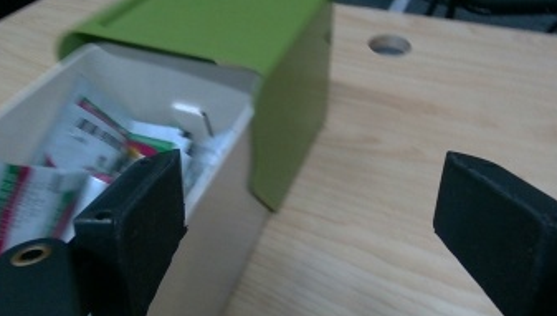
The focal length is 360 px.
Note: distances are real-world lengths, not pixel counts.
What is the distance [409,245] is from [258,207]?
109 millimetres

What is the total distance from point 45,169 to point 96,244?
0.164m

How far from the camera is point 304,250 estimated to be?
254 mm

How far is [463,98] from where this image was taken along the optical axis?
13.95 inches

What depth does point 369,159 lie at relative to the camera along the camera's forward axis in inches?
12.10

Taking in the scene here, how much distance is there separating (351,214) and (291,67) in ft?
0.401

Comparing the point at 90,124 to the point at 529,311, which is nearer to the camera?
the point at 529,311

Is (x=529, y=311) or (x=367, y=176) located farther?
(x=367, y=176)

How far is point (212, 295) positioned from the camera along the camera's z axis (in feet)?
0.673

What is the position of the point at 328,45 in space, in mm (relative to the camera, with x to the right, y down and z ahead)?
(39, -88, 281)

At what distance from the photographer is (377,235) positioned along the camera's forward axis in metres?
0.259

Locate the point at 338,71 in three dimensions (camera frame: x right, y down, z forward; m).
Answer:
(0.065, -0.094, 0.394)

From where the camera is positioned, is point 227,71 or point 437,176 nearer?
point 227,71

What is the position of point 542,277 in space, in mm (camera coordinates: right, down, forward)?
(49, 22, 66)

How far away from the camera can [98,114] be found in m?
0.240

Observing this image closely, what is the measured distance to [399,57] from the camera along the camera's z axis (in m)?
0.408

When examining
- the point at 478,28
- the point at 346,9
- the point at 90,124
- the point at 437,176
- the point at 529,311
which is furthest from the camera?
the point at 346,9

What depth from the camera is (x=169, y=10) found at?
0.242 meters

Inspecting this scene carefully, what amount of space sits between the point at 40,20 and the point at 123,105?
38.7 cm

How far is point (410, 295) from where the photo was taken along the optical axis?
9.06 inches

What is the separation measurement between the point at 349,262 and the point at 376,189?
0.068 metres

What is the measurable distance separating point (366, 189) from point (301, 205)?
54 mm

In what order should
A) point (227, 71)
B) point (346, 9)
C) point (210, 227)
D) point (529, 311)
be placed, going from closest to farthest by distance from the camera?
point (529, 311) → point (210, 227) → point (227, 71) → point (346, 9)
